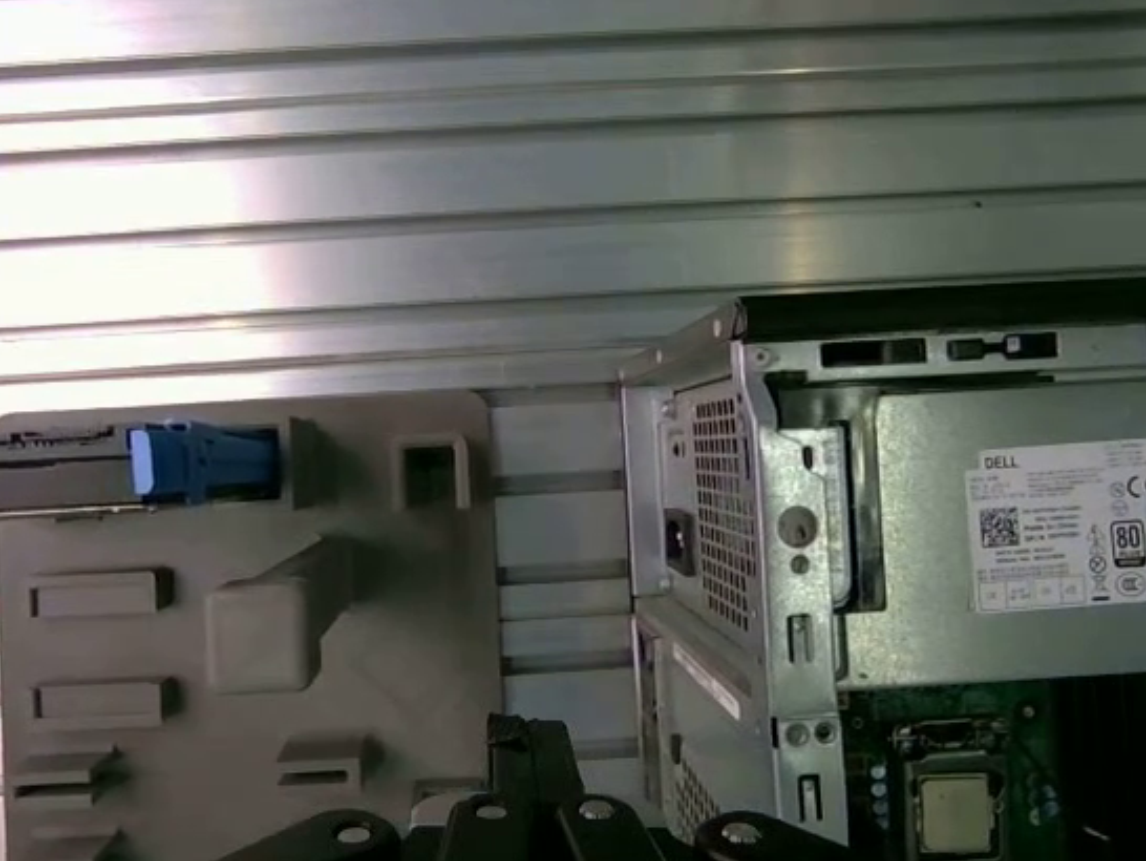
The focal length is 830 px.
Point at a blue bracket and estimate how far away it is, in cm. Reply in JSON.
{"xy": [181, 463], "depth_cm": 22.1}
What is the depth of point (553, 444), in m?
0.37
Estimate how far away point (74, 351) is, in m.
0.37
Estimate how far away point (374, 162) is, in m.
0.38
